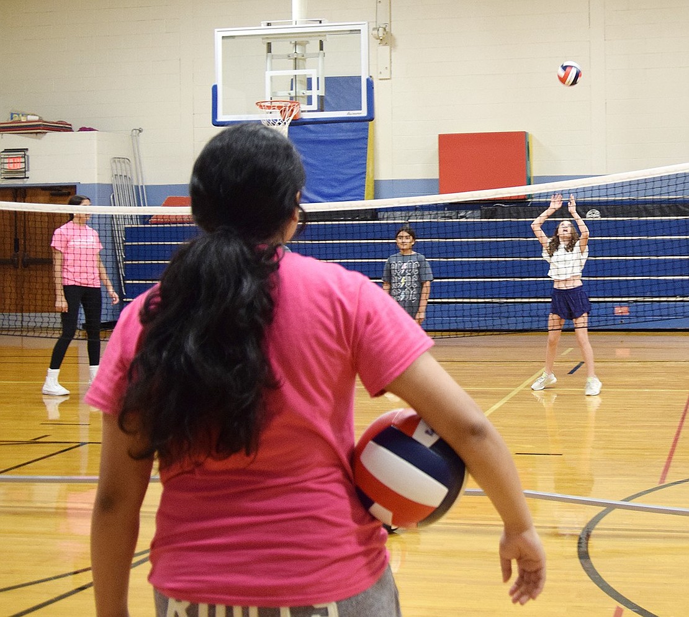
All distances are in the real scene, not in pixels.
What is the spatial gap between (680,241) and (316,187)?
5266 millimetres

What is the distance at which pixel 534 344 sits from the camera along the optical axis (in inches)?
459

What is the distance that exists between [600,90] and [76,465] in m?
10.3

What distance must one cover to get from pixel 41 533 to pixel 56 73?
1219cm

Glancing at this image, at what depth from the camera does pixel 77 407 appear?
282 inches

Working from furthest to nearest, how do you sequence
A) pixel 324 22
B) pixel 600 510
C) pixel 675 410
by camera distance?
pixel 324 22 → pixel 675 410 → pixel 600 510

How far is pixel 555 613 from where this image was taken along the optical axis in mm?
2814

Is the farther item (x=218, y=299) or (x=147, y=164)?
(x=147, y=164)

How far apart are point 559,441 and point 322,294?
463 cm

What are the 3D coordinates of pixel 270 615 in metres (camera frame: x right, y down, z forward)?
(-0.10, 0.43, 1.19)

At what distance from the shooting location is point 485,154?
12.7 metres

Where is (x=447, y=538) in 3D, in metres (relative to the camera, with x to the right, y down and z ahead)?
(0.43, 0.97, 3.62)

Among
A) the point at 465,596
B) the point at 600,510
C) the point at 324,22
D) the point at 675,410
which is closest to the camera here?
the point at 465,596

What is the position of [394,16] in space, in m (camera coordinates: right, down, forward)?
(0.78, -4.55, 13.39)

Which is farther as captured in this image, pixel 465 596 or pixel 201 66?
pixel 201 66

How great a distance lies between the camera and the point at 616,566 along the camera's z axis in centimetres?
324

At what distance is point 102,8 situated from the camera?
14.2 m

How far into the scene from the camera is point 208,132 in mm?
14031

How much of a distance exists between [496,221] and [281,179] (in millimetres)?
11208

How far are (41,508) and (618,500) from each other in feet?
9.13

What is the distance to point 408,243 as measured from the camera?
7625mm

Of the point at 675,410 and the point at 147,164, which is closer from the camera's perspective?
the point at 675,410

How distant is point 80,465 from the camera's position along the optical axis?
5023mm
